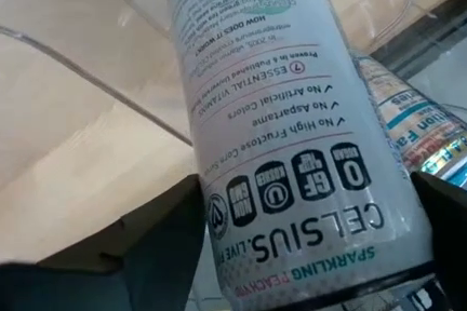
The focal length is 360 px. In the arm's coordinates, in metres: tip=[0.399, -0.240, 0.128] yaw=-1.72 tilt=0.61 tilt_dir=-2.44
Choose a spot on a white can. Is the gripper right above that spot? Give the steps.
White can: at (320, 231)
Spot straight below the gripper: (179, 25)
Gap right in the picture ≈ -0.010 m (as if seen from straight overhead; perspective puts the point's pixel right of the landing spot)
Gap up in the picture ≈ 0.018 m (as if seen from straight overhead; perspective puts the point's pixel below the landing spot)
Picture right, in the arm's axes = (cos(yaw), sin(yaw)) = (cos(-1.72), sin(-1.72)) = (-0.149, -0.989)
Picture up, in the arm's axes = (-sin(yaw), cos(yaw)) = (0.989, -0.149)
Move = gap right * picture right + gap up * picture up = -0.010 * (-0.149, -0.989) + 0.018 * (0.989, -0.149) = (0.019, 0.007) m
New position = tip + move = (0.399, -0.240) + (0.019, 0.007) = (0.418, -0.233) m
Length of the move = sqrt(0.019^2 + 0.007^2) = 0.02025 m
Lined up (within 0.02 m)? 0.02025 >= 0.02, so no
